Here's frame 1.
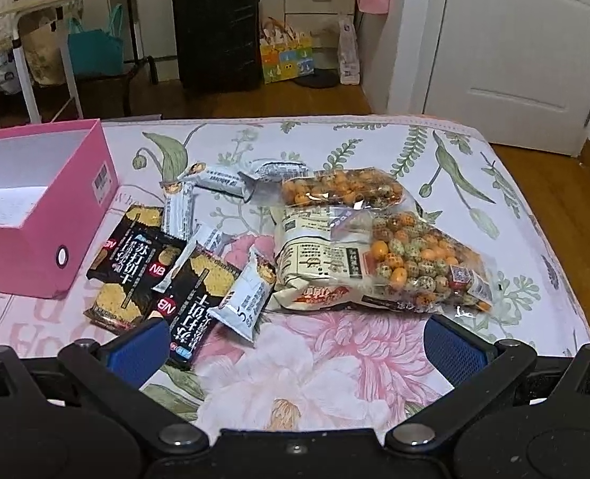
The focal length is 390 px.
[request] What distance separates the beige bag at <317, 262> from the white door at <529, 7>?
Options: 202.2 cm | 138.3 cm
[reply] 138.3 cm
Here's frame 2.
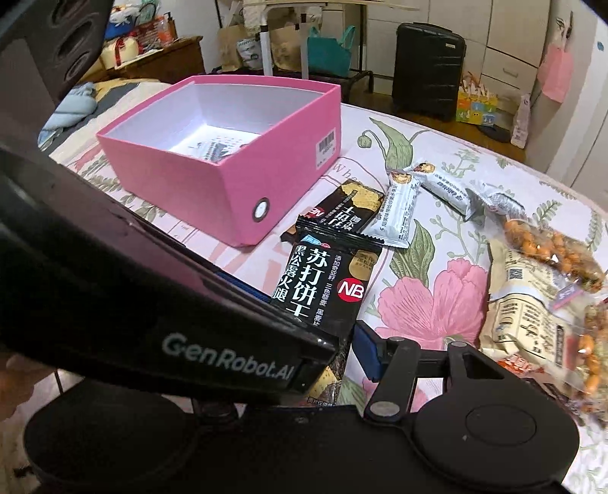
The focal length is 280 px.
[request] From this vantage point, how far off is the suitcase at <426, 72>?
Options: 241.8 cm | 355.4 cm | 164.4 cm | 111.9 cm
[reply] 111.9 cm
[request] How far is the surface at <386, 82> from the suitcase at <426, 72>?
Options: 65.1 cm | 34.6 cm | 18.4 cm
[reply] 34.6 cm
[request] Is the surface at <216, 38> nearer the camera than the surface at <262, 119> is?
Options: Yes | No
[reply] No
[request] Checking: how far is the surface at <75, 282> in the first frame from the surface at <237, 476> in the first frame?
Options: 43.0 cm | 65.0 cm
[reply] 43.0 cm
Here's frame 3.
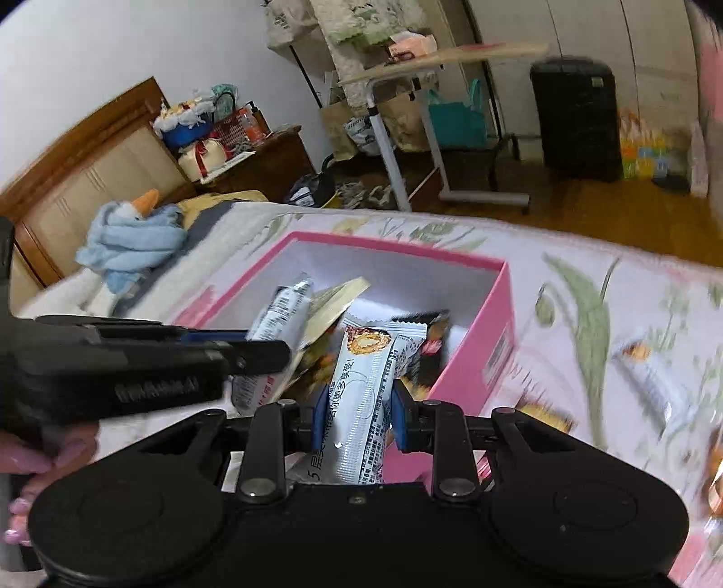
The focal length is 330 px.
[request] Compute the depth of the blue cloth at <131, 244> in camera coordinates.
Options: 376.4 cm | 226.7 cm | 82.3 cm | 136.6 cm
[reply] 82.3 cm
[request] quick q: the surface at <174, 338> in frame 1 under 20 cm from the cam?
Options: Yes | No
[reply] No
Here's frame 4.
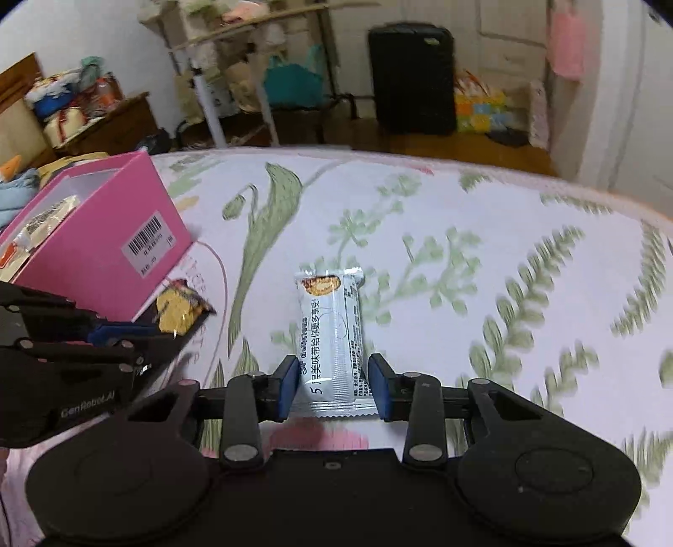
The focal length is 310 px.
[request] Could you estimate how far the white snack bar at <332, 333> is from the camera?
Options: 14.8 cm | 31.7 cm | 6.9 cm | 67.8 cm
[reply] 14.8 cm
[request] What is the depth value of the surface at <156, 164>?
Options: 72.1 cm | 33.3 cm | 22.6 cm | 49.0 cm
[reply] 49.0 cm
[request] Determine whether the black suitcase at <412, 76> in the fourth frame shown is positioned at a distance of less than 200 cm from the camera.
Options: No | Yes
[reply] Yes
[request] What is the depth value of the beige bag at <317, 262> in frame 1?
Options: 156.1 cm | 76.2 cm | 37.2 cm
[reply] 37.2 cm
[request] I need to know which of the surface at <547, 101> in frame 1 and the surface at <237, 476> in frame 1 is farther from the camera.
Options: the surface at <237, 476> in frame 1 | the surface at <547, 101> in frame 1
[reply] the surface at <547, 101> in frame 1
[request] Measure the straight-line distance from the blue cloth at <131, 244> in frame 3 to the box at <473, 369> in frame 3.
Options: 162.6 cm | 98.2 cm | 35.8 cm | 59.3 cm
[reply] 98.2 cm
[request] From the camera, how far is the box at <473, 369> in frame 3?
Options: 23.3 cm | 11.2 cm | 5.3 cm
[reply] 23.3 cm
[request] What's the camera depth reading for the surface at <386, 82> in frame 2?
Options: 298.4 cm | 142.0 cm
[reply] 142.0 cm
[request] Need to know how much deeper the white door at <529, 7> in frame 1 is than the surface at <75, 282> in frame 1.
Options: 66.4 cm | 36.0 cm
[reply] 66.4 cm
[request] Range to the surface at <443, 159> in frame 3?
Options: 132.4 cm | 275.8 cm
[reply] 132.4 cm
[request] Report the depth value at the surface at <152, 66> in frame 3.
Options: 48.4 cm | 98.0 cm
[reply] 98.0 cm
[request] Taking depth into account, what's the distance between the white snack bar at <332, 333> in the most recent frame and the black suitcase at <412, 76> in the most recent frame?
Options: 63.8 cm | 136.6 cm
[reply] 136.6 cm
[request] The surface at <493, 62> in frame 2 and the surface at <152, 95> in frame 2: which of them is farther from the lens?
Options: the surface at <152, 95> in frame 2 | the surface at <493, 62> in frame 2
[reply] the surface at <493, 62> in frame 2
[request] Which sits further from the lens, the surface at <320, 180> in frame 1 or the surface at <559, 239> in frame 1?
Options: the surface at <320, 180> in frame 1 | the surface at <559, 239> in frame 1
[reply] the surface at <559, 239> in frame 1
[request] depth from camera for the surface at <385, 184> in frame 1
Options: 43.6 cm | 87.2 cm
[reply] 43.6 cm
